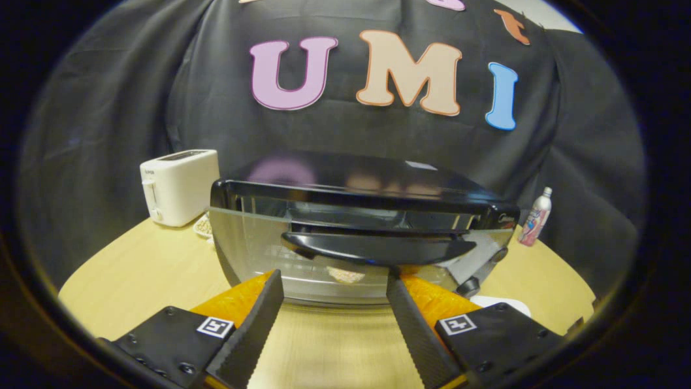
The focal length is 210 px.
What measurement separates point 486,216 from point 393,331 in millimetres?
199

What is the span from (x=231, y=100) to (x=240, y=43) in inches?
10.27

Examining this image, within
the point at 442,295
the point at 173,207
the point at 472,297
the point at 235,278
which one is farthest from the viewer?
the point at 173,207

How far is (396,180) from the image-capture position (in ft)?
0.759

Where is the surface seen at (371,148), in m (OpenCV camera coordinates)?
(0.080, -0.163, 0.642)

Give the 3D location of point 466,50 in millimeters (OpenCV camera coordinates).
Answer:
(438, -580, 493)

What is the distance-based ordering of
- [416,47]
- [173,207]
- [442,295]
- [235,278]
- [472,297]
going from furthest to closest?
[416,47]
[173,207]
[472,297]
[235,278]
[442,295]

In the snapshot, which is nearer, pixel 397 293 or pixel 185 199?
pixel 397 293

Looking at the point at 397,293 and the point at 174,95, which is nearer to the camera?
the point at 397,293

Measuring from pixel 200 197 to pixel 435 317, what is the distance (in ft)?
1.723

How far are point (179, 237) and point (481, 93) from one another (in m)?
0.997

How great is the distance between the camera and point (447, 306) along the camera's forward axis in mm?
88

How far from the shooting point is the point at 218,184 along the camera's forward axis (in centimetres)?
16.3

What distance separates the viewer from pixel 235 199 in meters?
0.173

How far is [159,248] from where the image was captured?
0.294 meters

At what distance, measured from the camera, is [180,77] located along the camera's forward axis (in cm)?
51.2

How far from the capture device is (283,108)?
595mm

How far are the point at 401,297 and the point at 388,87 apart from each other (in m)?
0.643

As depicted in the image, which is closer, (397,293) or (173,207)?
(397,293)

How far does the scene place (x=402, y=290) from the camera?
113 millimetres

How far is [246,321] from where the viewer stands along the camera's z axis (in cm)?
7.4

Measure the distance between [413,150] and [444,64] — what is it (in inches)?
14.56

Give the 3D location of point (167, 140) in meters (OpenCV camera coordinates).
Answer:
(-0.709, -0.245, 0.606)
